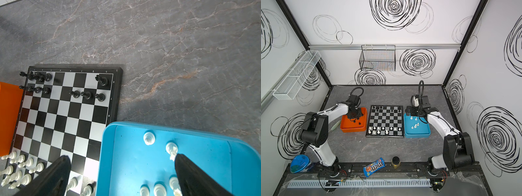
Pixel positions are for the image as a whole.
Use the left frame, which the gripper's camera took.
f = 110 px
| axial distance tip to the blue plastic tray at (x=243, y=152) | 27 mm |
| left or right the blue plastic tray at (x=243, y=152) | right |
